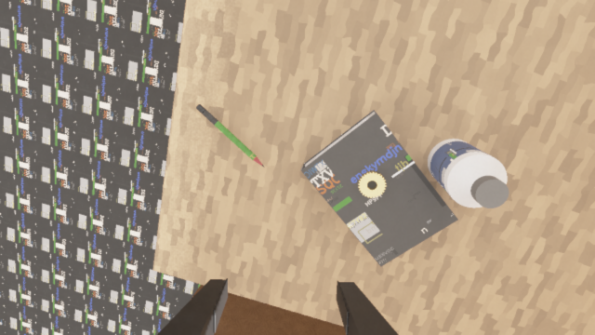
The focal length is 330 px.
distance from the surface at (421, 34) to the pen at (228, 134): 28 cm
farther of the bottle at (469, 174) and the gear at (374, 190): the gear
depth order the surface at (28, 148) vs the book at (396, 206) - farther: the surface at (28, 148)
